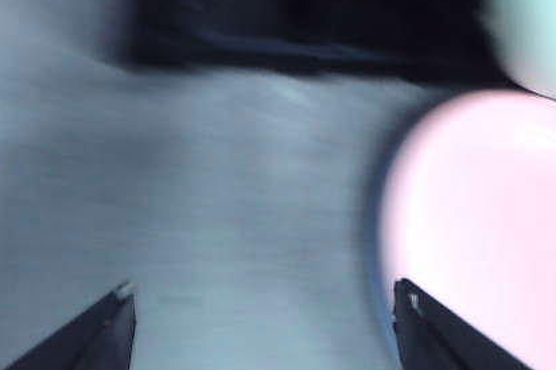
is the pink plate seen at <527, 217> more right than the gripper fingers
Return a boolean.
True
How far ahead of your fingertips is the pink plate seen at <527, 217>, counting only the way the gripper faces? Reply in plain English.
About 211 millimeters along the axis.
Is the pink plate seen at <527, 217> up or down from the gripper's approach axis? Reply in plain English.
Move the gripper down.
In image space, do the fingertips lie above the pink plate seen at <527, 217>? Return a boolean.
False.
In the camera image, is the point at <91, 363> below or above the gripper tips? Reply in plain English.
The point at <91, 363> appears below the gripper tips in the camera image.
